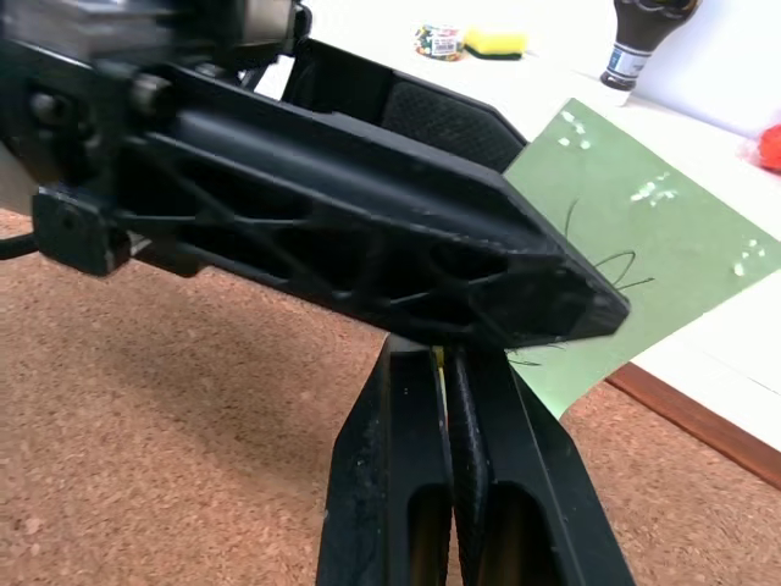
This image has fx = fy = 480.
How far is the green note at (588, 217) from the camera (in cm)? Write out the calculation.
True size ≈ 4.3 cm
Opposite edges: (536, 140), (667, 334)
Size in pixels = sqrt((667 - 536)^2 + (334 - 140)^2) = 234 px
Depth = focal length * true size / size in pixels = 480 * 4.3 / 234 = 8.8 cm
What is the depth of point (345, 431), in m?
0.068
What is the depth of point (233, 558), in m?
0.134
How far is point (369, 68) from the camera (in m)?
0.108
